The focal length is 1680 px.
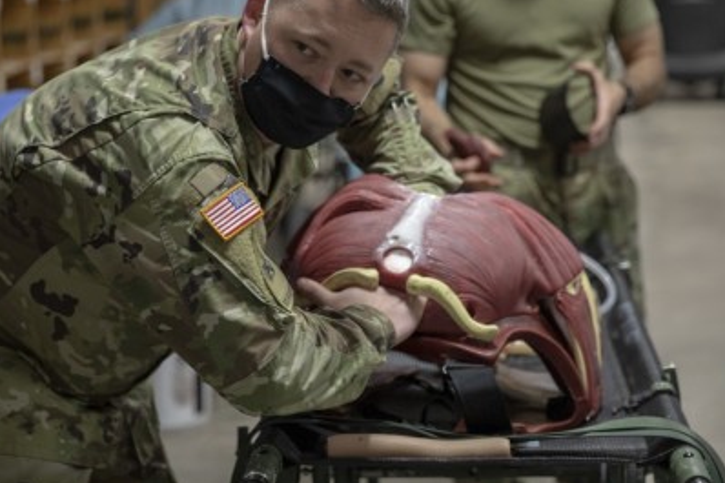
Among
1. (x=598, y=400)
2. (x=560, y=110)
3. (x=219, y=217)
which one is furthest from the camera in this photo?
(x=560, y=110)

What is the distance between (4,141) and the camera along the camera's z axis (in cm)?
206

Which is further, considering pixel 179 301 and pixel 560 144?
pixel 560 144

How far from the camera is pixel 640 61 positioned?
351 centimetres

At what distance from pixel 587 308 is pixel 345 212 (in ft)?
1.21

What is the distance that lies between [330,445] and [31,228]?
1.49 ft

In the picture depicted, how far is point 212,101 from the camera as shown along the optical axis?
6.54 ft

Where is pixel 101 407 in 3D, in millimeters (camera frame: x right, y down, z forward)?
(-357, 227, 2290)

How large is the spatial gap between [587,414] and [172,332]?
0.61m

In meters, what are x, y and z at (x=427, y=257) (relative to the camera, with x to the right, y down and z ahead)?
(0.08, 0.02, 2.19)

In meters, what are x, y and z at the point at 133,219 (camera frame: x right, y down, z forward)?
(-0.26, -0.02, 1.91)

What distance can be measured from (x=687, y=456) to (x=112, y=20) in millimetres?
6860

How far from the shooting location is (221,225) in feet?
6.11

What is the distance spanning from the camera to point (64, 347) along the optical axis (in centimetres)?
214

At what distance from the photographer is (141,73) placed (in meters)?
2.01

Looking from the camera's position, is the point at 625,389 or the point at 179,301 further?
the point at 625,389

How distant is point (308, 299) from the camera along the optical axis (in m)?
2.20

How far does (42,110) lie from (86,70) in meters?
0.07

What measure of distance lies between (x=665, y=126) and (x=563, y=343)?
782cm

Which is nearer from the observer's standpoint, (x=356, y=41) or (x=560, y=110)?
(x=356, y=41)

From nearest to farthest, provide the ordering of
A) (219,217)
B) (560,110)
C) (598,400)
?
(219,217) → (598,400) → (560,110)

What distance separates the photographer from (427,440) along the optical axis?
6.75 ft

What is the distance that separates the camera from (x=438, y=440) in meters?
2.06
